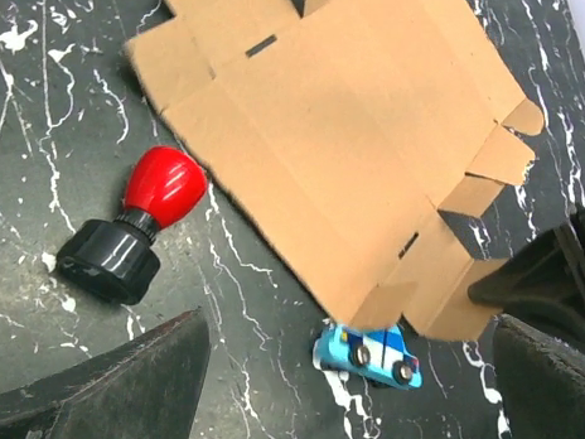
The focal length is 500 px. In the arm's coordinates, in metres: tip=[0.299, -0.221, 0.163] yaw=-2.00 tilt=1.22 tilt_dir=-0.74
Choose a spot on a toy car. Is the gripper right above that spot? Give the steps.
Toy car: pixel (378, 356)
Spot straight below the gripper: (171, 350)
Gap right in the picture ≈ 0.128 m
Gap up in the picture ≈ 0.000 m
Picture right, in the arm's axes = (cos(yaw), sin(yaw)) = (cos(-2.00), sin(-2.00)) = (-0.416, -0.909)
Picture up, in the arm's axes = (-sin(yaw), cos(yaw)) = (0.909, -0.416)
Move = gap right * picture right + gap up * picture up = 0.128 * (-0.416, -0.909) + 0.000 * (0.909, -0.416) = (-0.053, -0.116) m
Goal = tip + move = (0.299, -0.221) + (-0.053, -0.116) = (0.246, -0.337) m
Distance to move = sqrt((-0.053)^2 + (-0.116)^2) = 0.128 m
Lined up (within 0.02 m)? 0.128 >= 0.02, so no
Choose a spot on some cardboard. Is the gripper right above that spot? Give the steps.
Cardboard: pixel (353, 119)
Spot straight below the gripper: (171, 350)
Gap right in the picture ≈ 0.116 m
Gap up in the picture ≈ 0.173 m
Picture right, in the arm's axes = (cos(yaw), sin(yaw)) = (cos(-2.00), sin(-2.00)) = (-0.416, -0.909)
Picture up, in the arm's axes = (-sin(yaw), cos(yaw)) = (0.909, -0.416)
Move = gap right * picture right + gap up * picture up = 0.116 * (-0.416, -0.909) + 0.173 * (0.909, -0.416) = (0.109, -0.177) m
Goal = tip + move = (0.299, -0.221) + (0.109, -0.177) = (0.408, -0.398) m
Distance to move = sqrt(0.109^2 + (-0.177)^2) = 0.208 m
Lined up (within 0.02 m)? 0.208 >= 0.02, so no
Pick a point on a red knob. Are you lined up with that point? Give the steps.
Red knob: pixel (168, 182)
Spot straight below the gripper: (171, 350)
Gap right in the picture ≈ -0.021 m
Gap up in the picture ≈ 0.079 m
Picture right, in the arm's axes = (cos(yaw), sin(yaw)) = (cos(-2.00), sin(-2.00)) = (-0.416, -0.909)
Picture up, in the arm's axes = (-sin(yaw), cos(yaw)) = (0.909, -0.416)
Move = gap right * picture right + gap up * picture up = -0.021 * (-0.416, -0.909) + 0.079 * (0.909, -0.416) = (0.081, -0.014) m
Goal = tip + move = (0.299, -0.221) + (0.081, -0.014) = (0.380, -0.235) m
Distance to move = sqrt(0.081^2 + (-0.014)^2) = 0.082 m
Lined up (within 0.02 m)? 0.082 >= 0.02, so no
